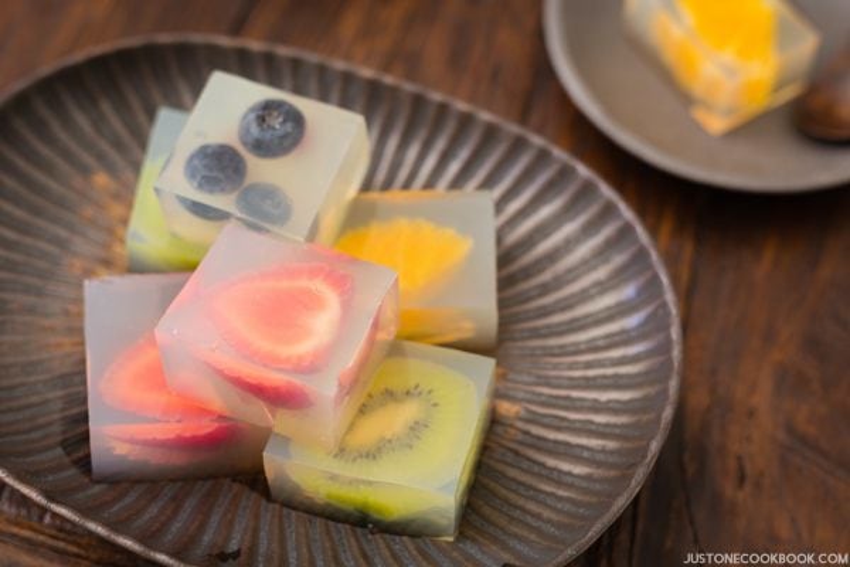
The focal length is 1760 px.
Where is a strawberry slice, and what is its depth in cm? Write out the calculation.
Location: (284, 315)
Edge pixels: (216, 325), (344, 305)
Size in pixels = √((344 − 216)² + (325 − 305)²) = 130 px
Actual size ≈ 2.8 cm
Distance from the camera = focal length × actual size / size in pixels = 1760 × 2.8 / 130 = 37.9 cm
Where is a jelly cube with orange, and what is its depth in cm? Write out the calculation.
Location: (432, 260)
Edge pixels: (383, 192), (493, 343)
Size in pixels = √((493 − 383)² + (343 − 192)²) = 187 px
Actual size ≈ 4.3 cm
Distance from the camera = focal length × actual size / size in pixels = 1760 × 4.3 / 187 = 40.5 cm
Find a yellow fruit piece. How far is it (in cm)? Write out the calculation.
Location: (410, 251)
Edge pixels: (339, 240), (463, 260)
Size in pixels = √((463 − 339)² + (260 − 240)²) = 126 px
Actual size ≈ 2.9 cm
Distance from the camera = focal length × actual size / size in pixels = 1760 × 2.9 / 126 = 40.5 cm
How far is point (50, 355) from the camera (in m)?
0.394
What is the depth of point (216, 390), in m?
0.370
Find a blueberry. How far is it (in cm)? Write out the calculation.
Location: (271, 128)
Edge pixels: (240, 136), (303, 119)
Size in pixels = √((303 − 240)² + (136 − 119)²) = 65 px
Actual size ≈ 1.5 cm
Distance from the camera = focal length × actual size / size in pixels = 1760 × 1.5 / 65 = 40.6 cm
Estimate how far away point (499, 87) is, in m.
0.467
